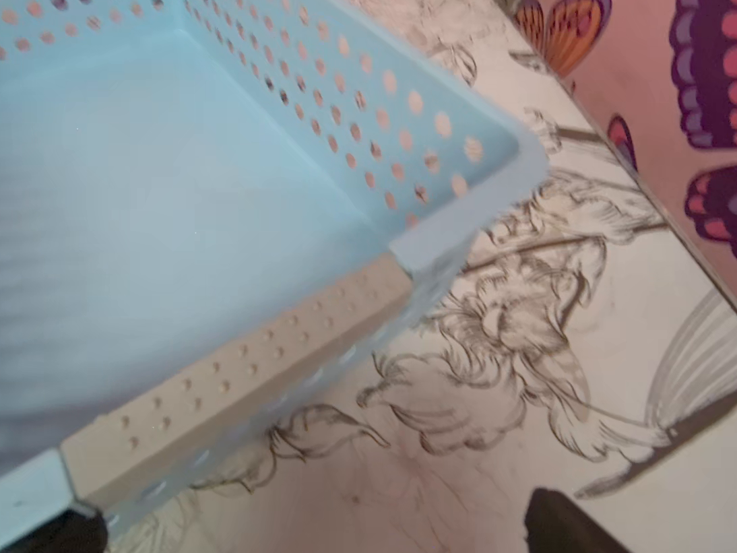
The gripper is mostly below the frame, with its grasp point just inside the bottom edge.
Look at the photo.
- how far in front of the tool tip is the blue basket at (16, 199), along the approach
(Unit: centimetres) Answer in a sentence.
- Only counting the approach direction, the blue basket is forward of the fingertip plane by 15.7 centimetres.
- Gripper-to-blue basket alignment offset, please. (Unit: centimetres) Answer in a sentence.
- Before approaching the blue basket, the arm must first move 15.4 centimetres to the left and 1.1 centimetres up.
